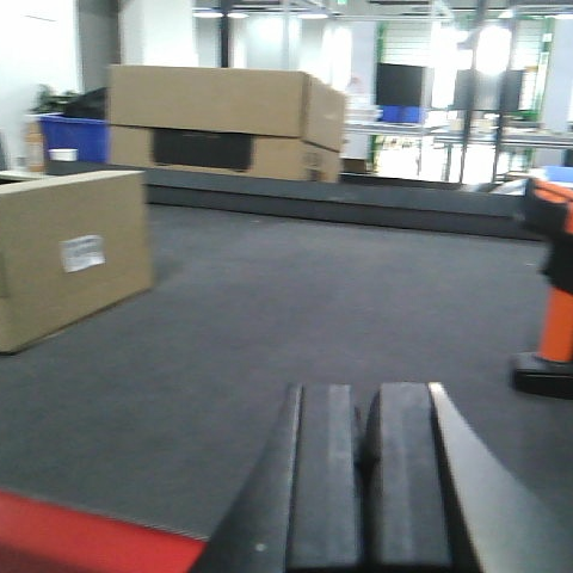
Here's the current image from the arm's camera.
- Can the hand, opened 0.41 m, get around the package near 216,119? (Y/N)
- Y.
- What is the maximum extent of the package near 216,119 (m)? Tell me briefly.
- The longest side of the package near 216,119 is approximately 0.524 m.
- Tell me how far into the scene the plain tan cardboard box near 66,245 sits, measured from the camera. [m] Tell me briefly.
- The plain tan cardboard box near 66,245 sits 0.614 m from the camera.
